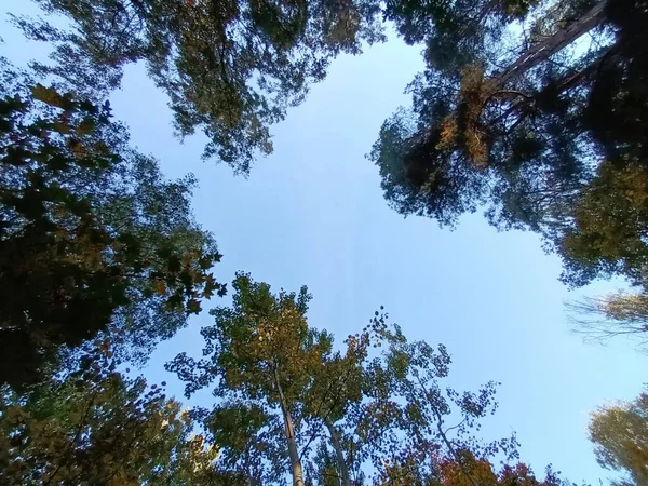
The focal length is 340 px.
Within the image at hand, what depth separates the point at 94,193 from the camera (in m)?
6.68

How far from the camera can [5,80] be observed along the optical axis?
5914 millimetres

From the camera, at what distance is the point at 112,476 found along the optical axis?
489 centimetres

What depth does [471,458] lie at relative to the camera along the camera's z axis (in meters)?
9.94

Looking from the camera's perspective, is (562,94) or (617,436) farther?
(617,436)

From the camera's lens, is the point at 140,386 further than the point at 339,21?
No

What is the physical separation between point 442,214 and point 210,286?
404 inches

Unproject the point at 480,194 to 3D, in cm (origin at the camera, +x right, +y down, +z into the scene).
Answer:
(569, -175, 1236)

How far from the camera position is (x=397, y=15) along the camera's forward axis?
9.96 metres

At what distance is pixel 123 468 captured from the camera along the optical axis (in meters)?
5.20

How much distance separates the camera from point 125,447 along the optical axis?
17.2 feet

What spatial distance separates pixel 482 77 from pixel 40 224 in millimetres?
11231

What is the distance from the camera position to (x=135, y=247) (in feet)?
11.6

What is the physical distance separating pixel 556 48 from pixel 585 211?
6.50 meters

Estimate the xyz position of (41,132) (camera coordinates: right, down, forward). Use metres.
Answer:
(-2.86, -1.12, 3.43)

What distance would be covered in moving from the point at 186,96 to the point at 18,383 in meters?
7.68

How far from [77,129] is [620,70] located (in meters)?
11.8

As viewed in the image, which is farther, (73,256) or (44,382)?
(44,382)

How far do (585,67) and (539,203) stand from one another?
432 centimetres

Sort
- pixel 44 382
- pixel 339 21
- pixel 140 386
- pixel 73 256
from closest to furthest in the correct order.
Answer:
pixel 73 256 → pixel 44 382 → pixel 140 386 → pixel 339 21

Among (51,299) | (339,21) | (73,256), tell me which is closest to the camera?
(51,299)

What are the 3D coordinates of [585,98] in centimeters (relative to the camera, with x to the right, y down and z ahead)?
(753, -414, 974)

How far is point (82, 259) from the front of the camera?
12.3ft
